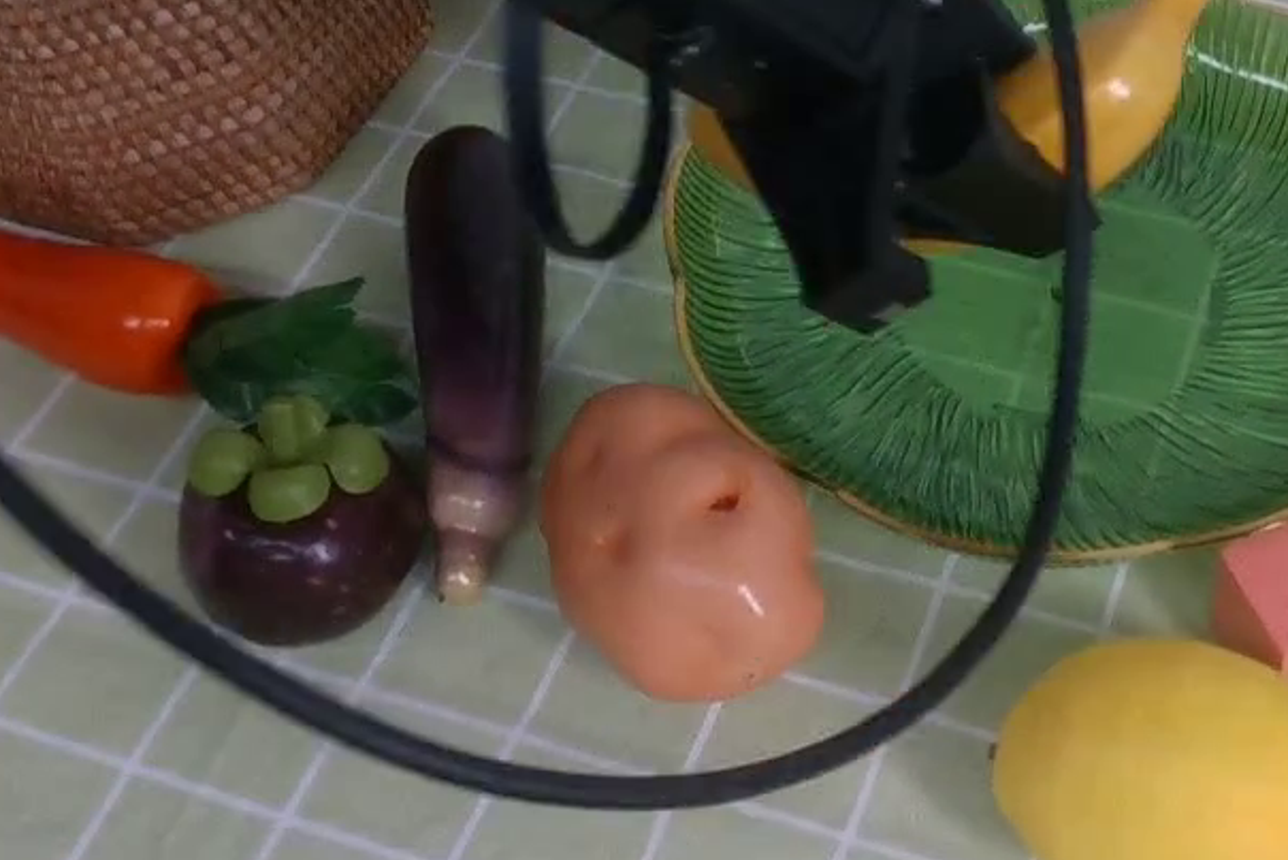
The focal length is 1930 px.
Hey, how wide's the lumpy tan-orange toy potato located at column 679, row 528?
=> 0.071 m
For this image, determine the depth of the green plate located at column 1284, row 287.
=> 0.621 m
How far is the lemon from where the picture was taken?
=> 0.447 m
